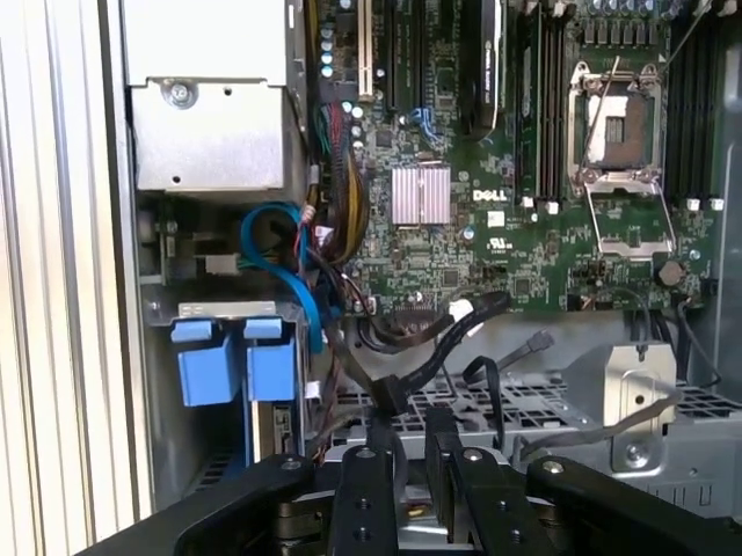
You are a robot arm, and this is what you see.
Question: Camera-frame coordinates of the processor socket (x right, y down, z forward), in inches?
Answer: (7.6, -4.7, 13.9)

